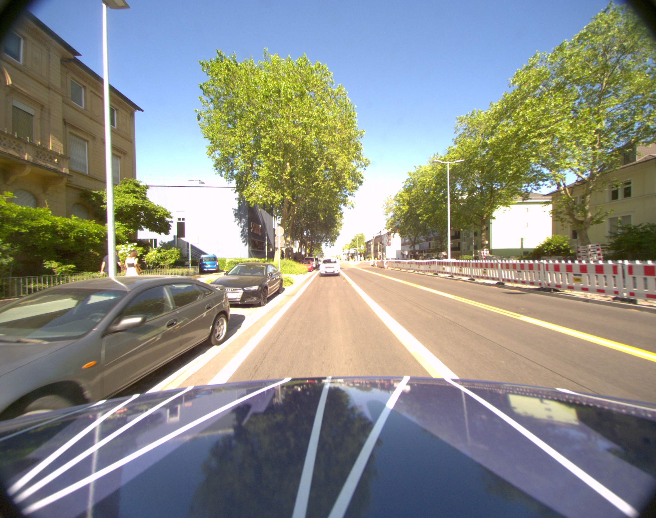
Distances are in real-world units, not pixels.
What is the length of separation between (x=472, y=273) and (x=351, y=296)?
7.45 meters

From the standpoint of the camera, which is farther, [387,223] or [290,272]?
[387,223]

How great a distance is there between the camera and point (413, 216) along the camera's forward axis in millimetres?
48738

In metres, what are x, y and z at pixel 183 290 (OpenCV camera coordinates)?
(-2.40, 0.48, 3.80)

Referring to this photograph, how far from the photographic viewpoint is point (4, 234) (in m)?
7.60

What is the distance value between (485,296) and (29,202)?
19.9 metres

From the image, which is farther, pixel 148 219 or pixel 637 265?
pixel 637 265

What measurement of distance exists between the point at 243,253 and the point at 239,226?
4.08 m

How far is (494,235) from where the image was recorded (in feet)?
141

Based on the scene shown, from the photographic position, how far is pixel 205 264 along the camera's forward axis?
21.6 meters

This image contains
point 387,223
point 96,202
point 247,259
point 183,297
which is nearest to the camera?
point 183,297

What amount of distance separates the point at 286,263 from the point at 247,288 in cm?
1604

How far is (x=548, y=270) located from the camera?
8199mm

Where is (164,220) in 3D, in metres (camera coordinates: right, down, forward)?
(-10.16, -2.51, 14.17)

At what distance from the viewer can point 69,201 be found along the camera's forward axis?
12112 millimetres

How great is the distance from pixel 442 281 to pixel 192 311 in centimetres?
1402

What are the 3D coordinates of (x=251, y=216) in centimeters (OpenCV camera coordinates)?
(-1212, -704, 3614)

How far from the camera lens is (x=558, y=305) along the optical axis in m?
7.38

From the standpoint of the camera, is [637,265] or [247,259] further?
[247,259]

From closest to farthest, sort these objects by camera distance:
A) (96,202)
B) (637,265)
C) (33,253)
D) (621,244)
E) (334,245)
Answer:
(33,253)
(96,202)
(637,265)
(621,244)
(334,245)

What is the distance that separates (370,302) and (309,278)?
11277mm

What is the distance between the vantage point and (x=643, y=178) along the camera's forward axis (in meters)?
21.4

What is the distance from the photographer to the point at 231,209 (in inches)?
1349
